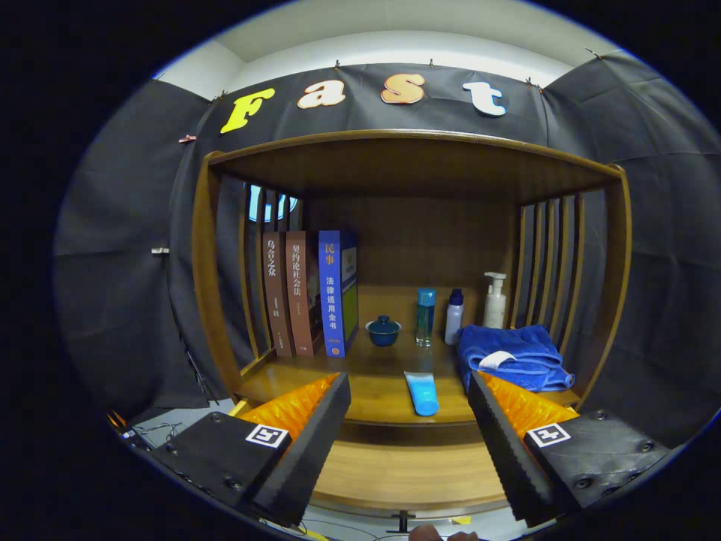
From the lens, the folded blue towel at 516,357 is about 29 cm away.
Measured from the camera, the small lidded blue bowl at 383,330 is 48 cm away.
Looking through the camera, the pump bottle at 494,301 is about 45 cm away.
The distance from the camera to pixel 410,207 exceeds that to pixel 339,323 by 11 cm.
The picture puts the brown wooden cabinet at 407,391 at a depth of 33 cm.
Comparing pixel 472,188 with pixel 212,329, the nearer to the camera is pixel 212,329.
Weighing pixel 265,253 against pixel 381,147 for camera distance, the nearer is pixel 381,147.
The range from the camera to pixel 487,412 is 9 cm.
